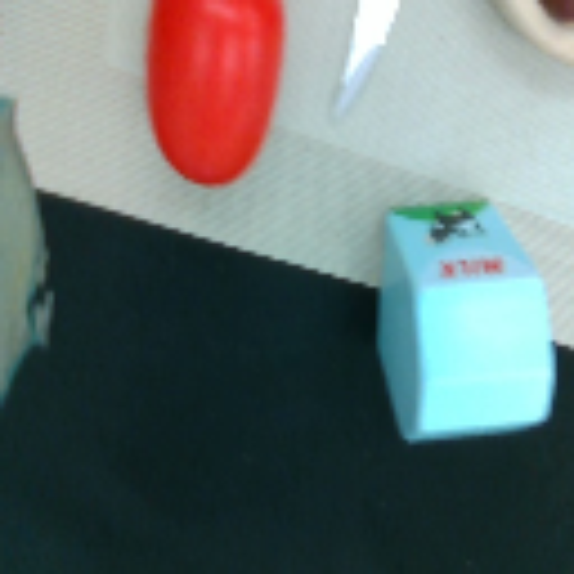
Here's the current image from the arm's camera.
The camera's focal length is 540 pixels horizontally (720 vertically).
Let me know the depth of the point at (410,495). Report lengths in millimeters. No need to be exact.

260 mm

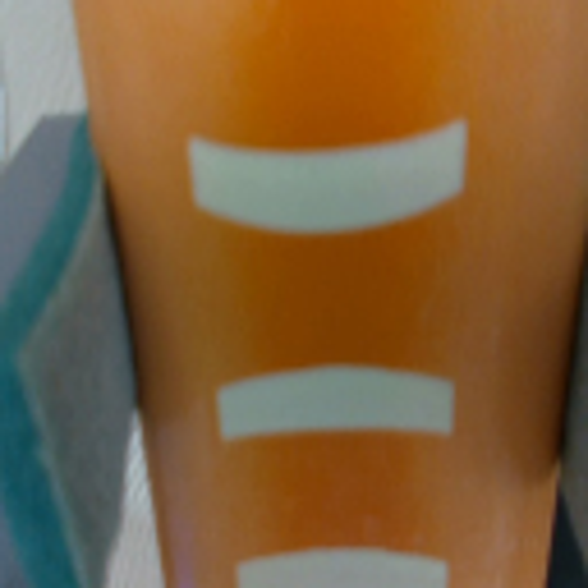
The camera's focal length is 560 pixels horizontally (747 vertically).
Let me know the depth of the point at (144,516). Report lengths in millimeters. No need to be exact.

165 mm

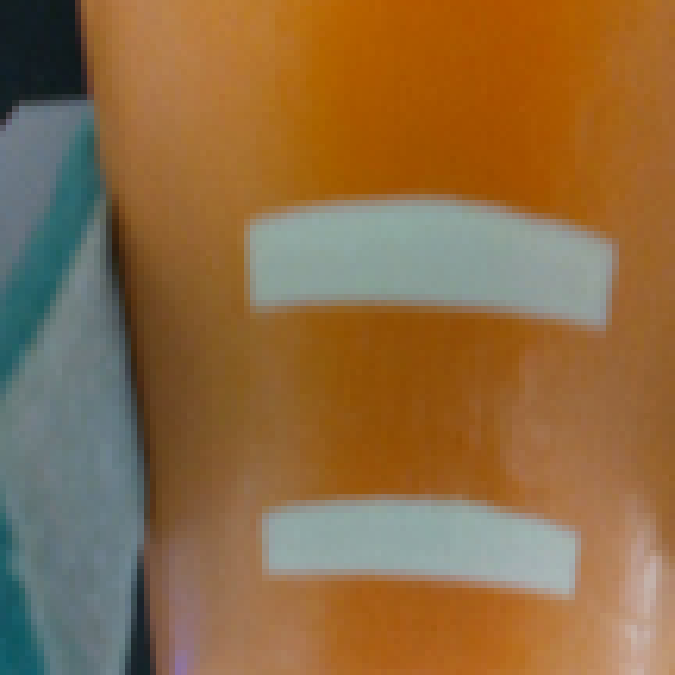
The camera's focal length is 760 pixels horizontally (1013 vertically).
Let me know the depth of the block at (434,353). Report lengths in millimeters. No need to be exact.

74 mm

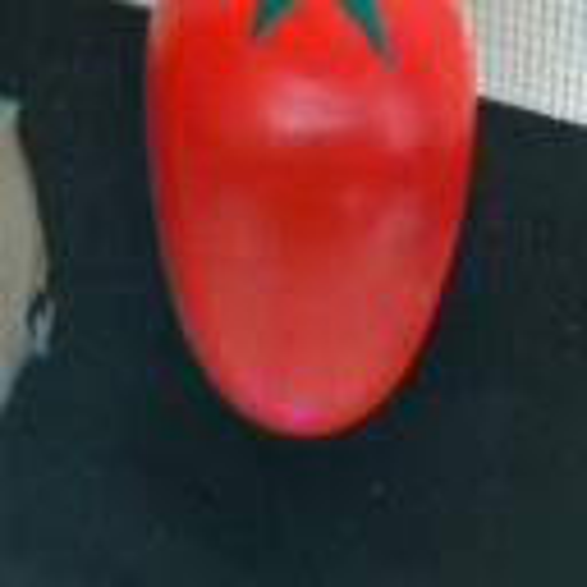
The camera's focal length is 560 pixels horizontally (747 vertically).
Let me know the depth of the point at (89,364). Report lengths in millimeters. No need to be exact.

127 mm

